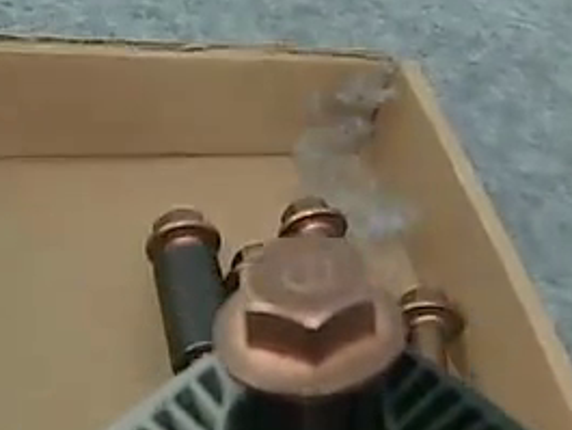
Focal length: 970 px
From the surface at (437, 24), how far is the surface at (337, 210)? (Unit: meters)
0.156 m

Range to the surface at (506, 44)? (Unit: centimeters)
41.4 cm

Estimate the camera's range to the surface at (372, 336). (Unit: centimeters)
10.9 cm

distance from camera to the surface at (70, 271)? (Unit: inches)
10.7 in

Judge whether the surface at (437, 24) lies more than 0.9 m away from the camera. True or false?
false

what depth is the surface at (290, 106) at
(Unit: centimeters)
31.1 cm

